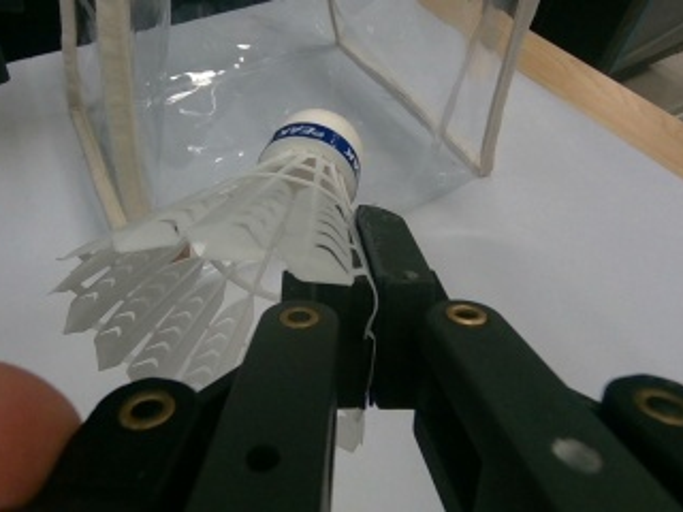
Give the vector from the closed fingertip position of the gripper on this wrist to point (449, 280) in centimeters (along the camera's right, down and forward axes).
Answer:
(6.1, 0.8, 16.8)

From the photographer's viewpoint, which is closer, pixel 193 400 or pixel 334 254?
pixel 193 400

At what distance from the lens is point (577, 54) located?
4.685 ft

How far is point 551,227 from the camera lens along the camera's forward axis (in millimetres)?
311

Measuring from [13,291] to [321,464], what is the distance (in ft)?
0.924

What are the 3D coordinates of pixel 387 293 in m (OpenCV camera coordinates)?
(0.008, 0.007, 0.085)

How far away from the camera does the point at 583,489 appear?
0.047m

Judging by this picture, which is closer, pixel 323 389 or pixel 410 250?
pixel 323 389

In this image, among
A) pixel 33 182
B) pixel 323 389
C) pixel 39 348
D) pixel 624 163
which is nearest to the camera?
pixel 323 389

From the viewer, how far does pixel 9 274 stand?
0.266 meters

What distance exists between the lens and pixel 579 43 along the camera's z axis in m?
1.403

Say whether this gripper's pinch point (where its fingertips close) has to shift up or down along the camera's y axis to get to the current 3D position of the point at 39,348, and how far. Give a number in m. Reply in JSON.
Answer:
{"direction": "down", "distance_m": 0.043}

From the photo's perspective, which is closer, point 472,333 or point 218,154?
point 472,333

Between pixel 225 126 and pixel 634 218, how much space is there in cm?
29.9

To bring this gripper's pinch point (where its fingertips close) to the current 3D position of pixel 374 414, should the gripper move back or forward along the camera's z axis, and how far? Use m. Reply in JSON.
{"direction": "forward", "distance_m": 0.118}

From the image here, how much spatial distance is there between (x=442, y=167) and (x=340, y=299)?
0.271 metres

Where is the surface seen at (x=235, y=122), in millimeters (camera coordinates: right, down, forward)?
(-83, -105, 360)

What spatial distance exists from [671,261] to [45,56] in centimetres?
51.4

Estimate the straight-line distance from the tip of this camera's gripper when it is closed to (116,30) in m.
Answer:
0.130

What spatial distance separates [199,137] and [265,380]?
0.321 m

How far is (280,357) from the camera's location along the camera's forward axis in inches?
2.62

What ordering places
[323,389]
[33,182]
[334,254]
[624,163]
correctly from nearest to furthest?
[323,389] → [334,254] → [33,182] → [624,163]

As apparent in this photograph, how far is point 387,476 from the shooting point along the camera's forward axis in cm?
21.4

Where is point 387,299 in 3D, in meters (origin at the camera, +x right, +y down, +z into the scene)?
(0.008, 0.008, 0.085)

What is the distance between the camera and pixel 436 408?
0.078 metres

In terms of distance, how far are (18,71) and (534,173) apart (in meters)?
0.433

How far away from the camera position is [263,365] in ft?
0.212
